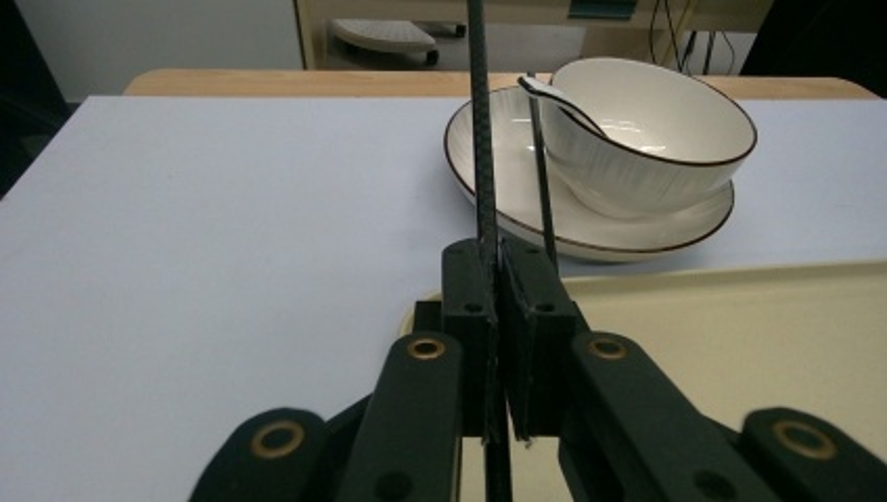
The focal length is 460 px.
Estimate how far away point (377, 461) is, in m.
0.05
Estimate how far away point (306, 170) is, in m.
0.30
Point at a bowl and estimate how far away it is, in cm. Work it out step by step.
Pixel: (647, 172)
Edges: (544, 138), (756, 138)
Size in pixels = 756 - 544 = 212 px
Real size: about 11.1 cm
Depth = focal length * real size / size in pixels = 460 * 11.1 / 212 = 24.1 cm
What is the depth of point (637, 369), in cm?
6.4
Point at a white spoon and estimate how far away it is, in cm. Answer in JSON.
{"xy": [536, 88], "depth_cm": 21.4}
